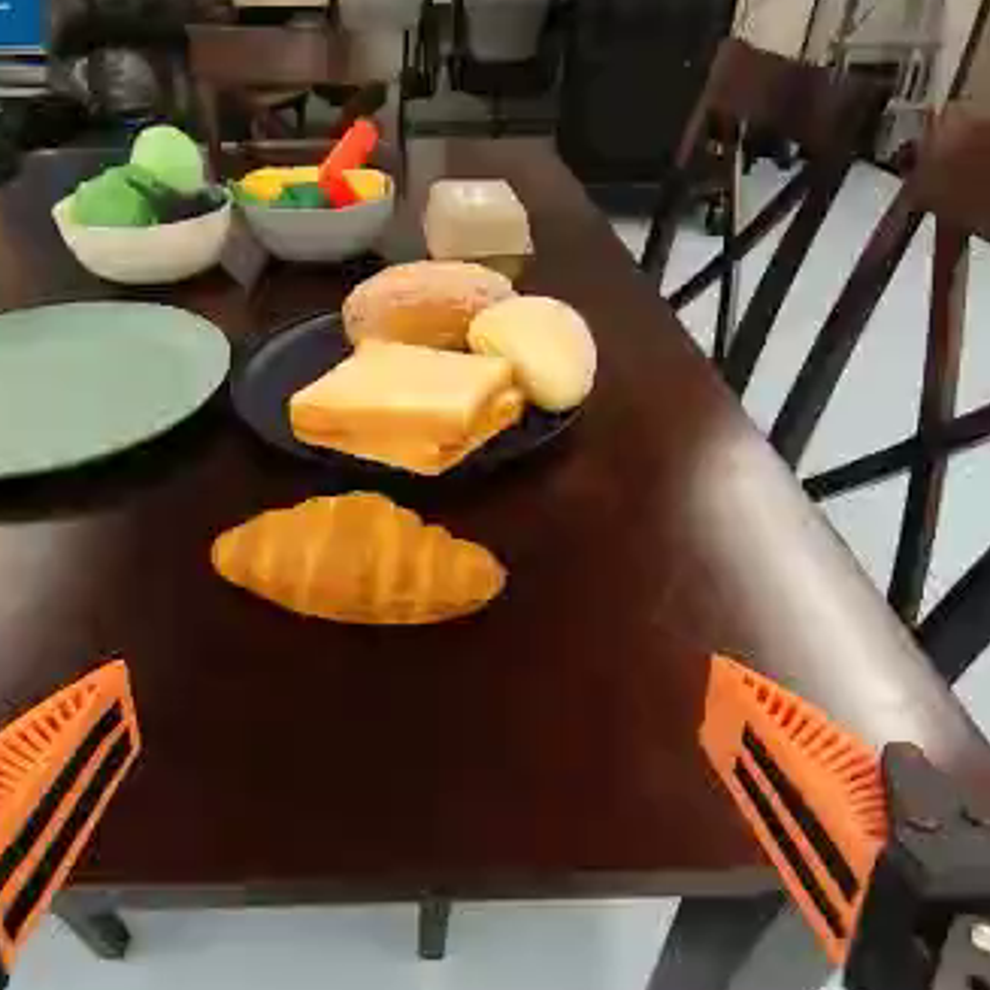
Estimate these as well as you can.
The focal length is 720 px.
To tow the green plate at pixel x=37, y=389 closer to the centre of the photo, which side of it should the rope be tied to, right or left?
A: right
B: left
Answer: A: right
For the quickest grab of the green plate at pixel x=37, y=389, should the gripper parked at the right or left edge of the picture be used?
A: right
B: left
Answer: B: left
